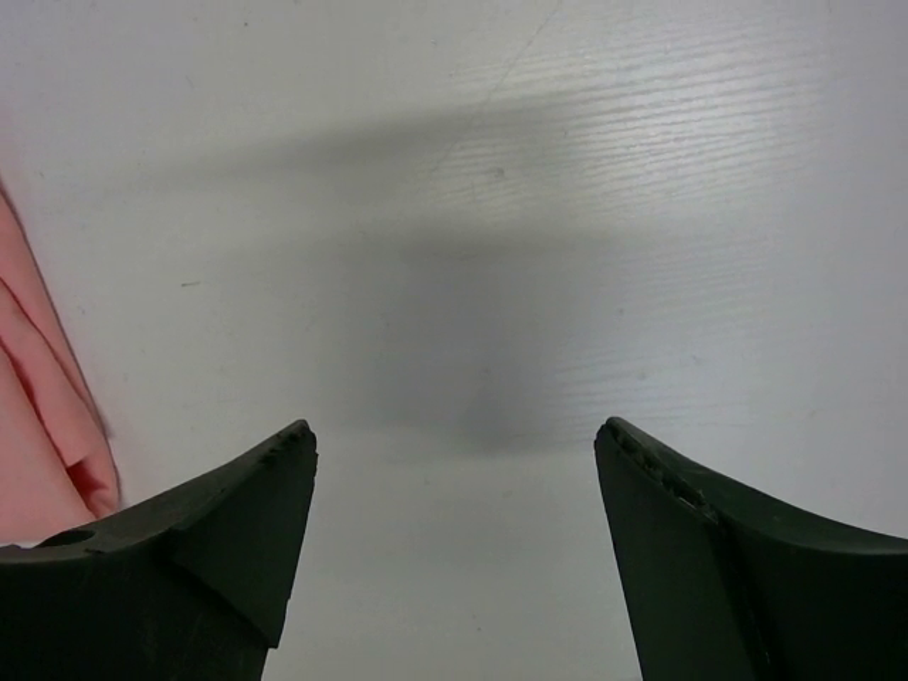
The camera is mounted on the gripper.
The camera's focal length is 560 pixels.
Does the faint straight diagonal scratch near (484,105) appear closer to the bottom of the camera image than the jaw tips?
No.
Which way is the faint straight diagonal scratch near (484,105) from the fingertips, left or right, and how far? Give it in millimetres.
Should be 14 mm right.
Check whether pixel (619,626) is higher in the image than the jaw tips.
No.
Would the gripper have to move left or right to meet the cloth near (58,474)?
For the cloth, it's left.
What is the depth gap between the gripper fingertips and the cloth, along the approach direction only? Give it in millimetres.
The cloth is 60 mm ahead.
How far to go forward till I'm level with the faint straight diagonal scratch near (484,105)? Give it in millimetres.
133 mm ahead.
